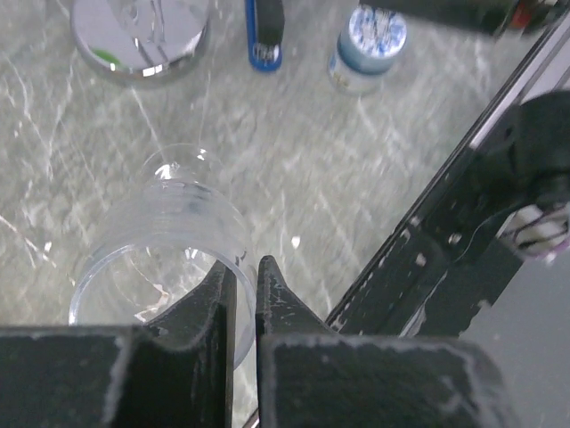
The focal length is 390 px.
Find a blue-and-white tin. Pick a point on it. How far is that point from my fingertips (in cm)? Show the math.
Where the fingertips would meet: at (251, 261), depth ~ 14.9 cm
Blue-and-white tin: at (374, 35), depth ~ 37.1 cm
Forward = object depth - fingertip depth = 37.1 - 14.9 = 22.2 cm
Right of the fingertips ~ 11.1 cm
Down from the fingertips ~ -19.3 cm
Distance = sqrt(forward**2 + right**2 + down**2) = sqrt(22.2**2 + 11.1**2 + (-19.3)**2) = 31.4 cm
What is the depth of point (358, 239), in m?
0.405
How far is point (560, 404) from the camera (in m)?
0.393
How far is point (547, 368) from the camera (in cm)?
39.8
